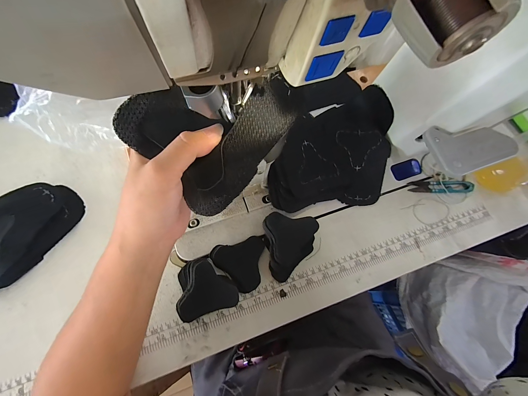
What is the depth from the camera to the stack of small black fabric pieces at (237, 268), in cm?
32.2
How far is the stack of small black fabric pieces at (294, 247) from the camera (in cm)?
32.8
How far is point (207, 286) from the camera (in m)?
0.295
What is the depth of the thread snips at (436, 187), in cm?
38.3
